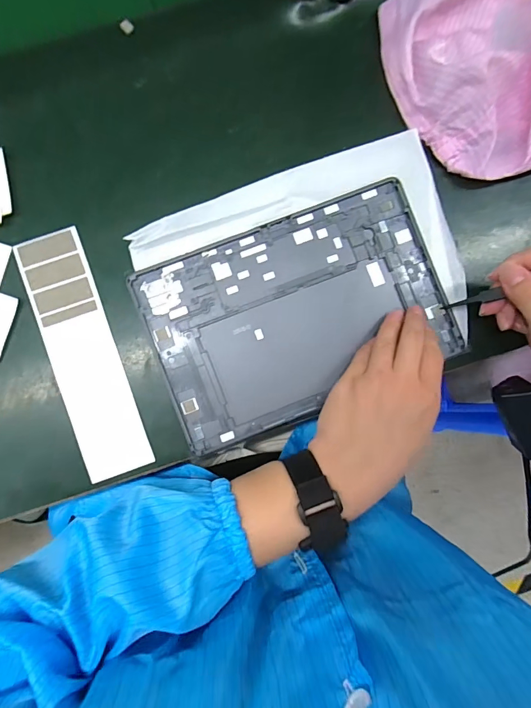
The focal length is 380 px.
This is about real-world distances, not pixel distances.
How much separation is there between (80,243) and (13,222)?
0.194ft

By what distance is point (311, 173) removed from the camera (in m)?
0.342

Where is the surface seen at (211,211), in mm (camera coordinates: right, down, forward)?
(-47, -125, 334)

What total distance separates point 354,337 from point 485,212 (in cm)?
17.9

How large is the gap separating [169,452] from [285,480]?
125 millimetres

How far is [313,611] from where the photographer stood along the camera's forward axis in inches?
8.78

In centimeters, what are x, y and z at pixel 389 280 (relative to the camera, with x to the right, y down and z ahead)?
(11.1, -6.6, 34.4)

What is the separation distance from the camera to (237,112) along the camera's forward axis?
353 mm

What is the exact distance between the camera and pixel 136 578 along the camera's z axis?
217 millimetres

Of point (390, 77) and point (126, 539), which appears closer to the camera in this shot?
point (126, 539)

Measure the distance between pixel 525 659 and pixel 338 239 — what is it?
0.995ft

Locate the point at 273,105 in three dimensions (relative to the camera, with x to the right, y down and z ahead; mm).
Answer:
(8, -232, 357)

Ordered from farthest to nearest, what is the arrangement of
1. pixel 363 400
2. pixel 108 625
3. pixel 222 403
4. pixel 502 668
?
1. pixel 222 403
2. pixel 363 400
3. pixel 108 625
4. pixel 502 668

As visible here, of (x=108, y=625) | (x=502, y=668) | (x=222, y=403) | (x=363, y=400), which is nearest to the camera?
(x=502, y=668)

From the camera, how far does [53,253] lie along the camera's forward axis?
33.8 cm

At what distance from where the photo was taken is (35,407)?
33.2cm

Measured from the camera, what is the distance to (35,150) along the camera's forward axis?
0.336 meters

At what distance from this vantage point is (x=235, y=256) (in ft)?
1.112

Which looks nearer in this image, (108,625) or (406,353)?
(108,625)

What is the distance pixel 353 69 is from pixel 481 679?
1.489 ft

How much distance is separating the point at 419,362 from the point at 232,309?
6.26 inches

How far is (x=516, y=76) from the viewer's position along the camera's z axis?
34.1 cm
